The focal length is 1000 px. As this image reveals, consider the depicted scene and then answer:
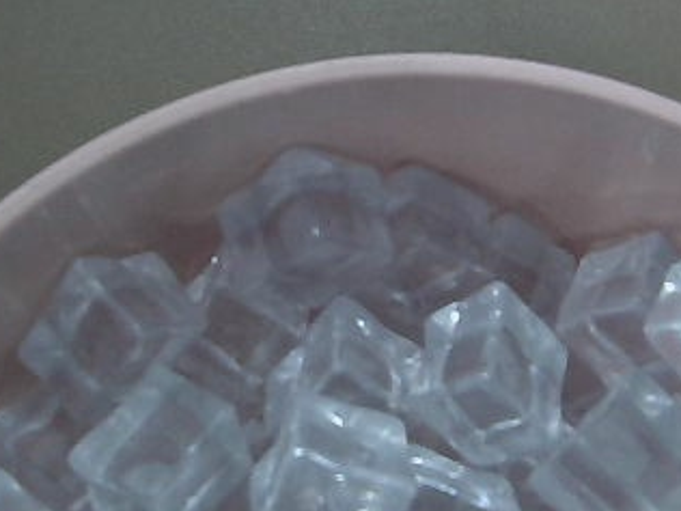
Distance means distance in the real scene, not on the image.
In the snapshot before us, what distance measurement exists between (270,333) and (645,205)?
2.81 inches

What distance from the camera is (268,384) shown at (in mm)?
186

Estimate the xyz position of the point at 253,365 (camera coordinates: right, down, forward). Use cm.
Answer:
(-1.6, 2.0, 18.7)

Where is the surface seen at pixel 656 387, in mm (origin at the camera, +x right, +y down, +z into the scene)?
(57, 24, 182)

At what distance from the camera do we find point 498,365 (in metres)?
0.187

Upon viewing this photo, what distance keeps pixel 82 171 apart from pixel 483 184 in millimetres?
78

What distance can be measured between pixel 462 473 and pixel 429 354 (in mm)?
22

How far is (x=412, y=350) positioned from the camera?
0.616 feet

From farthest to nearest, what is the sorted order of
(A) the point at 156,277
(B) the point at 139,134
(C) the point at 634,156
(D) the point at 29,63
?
1. (D) the point at 29,63
2. (A) the point at 156,277
3. (C) the point at 634,156
4. (B) the point at 139,134

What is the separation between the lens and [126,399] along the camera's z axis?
18.0cm

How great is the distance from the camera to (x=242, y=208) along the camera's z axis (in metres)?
0.183

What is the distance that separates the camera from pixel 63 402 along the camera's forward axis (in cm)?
18.2

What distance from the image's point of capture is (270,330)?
18.7 centimetres

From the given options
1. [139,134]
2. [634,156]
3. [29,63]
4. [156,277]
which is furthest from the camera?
[29,63]

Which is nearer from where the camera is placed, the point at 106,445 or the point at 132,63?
the point at 106,445

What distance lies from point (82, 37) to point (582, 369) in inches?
5.64

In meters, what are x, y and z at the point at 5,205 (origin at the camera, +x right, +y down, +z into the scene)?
(-0.048, -0.007, 0.143)

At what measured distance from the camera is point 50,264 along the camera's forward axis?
16.7 centimetres

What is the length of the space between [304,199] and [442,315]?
34 mm

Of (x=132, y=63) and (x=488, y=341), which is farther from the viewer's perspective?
(x=132, y=63)

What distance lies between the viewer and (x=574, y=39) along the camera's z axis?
9.93 inches

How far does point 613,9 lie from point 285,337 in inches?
5.12
